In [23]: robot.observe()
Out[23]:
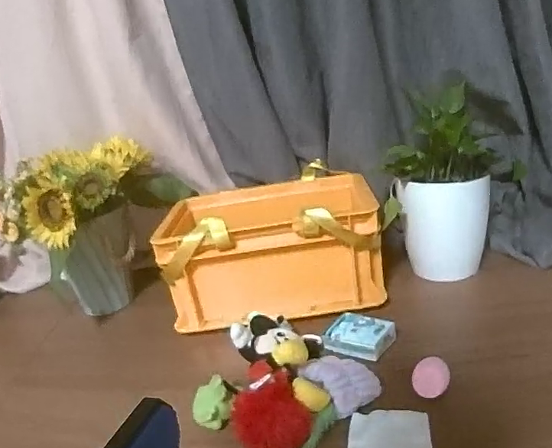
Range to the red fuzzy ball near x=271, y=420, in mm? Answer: 385 mm
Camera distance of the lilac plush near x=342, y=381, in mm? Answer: 424 mm
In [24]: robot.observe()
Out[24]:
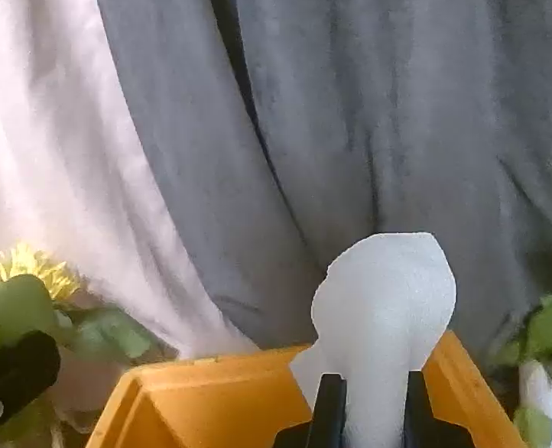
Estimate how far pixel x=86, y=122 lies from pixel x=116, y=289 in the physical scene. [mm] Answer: 167 mm
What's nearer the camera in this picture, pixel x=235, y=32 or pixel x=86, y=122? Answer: pixel x=235, y=32
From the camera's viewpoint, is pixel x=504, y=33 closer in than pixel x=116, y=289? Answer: yes
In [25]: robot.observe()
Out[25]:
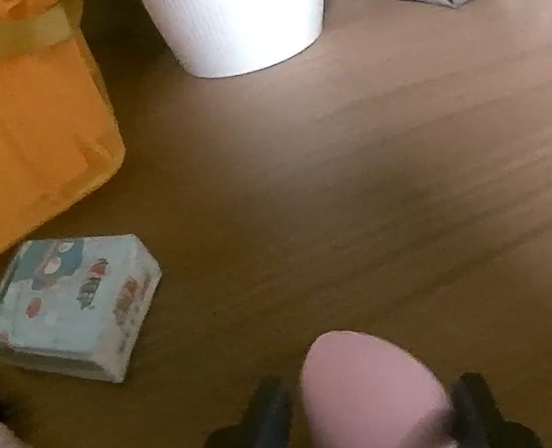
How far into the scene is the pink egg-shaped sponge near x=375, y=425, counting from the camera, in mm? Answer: 97 mm
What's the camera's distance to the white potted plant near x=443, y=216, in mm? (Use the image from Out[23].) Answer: 598 mm
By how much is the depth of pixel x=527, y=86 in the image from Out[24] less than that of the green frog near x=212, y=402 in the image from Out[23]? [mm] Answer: 78 mm
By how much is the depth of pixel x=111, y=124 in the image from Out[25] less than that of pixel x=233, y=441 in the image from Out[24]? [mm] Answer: 154 mm
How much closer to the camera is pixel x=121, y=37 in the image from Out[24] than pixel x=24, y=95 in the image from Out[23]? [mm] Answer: 325 mm
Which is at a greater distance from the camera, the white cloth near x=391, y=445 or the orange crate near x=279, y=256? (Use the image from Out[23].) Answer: the orange crate
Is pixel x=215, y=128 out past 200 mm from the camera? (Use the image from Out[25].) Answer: yes
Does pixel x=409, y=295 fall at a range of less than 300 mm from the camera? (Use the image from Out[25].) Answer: yes
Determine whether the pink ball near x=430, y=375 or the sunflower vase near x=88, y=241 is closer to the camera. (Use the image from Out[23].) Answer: the pink ball
